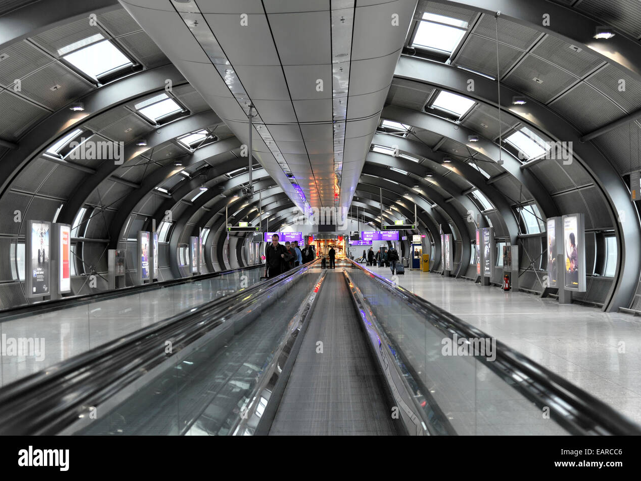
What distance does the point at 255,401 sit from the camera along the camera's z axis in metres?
4.85

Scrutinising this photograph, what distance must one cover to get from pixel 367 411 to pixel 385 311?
3.97 meters

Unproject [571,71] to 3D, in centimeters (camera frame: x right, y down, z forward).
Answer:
(648, -436, 1200)

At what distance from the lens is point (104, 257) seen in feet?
81.7

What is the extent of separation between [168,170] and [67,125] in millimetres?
9805

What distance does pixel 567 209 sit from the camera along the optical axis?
18865 mm

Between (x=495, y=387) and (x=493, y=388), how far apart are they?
24 millimetres

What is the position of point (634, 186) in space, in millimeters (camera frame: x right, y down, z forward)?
(8609, -1479, 12747)

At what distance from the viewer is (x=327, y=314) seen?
48.1ft

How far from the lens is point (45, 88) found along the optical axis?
13.4 meters

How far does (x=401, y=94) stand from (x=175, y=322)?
14.7 meters

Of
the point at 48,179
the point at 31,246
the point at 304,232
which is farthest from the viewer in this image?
the point at 304,232

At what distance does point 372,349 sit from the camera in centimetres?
912

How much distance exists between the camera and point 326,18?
6.53 m

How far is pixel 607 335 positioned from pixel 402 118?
35.0ft

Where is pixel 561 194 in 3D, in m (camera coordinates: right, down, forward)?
(9.69, -1.85, 18.71)

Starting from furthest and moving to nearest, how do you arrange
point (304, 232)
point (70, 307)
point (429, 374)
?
1. point (304, 232)
2. point (70, 307)
3. point (429, 374)

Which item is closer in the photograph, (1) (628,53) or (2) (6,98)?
(1) (628,53)

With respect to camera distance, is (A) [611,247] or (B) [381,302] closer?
(B) [381,302]

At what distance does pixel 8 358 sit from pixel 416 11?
10952mm

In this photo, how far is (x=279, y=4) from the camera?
19.9 feet

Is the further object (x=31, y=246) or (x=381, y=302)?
(x=31, y=246)

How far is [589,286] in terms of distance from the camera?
1716cm
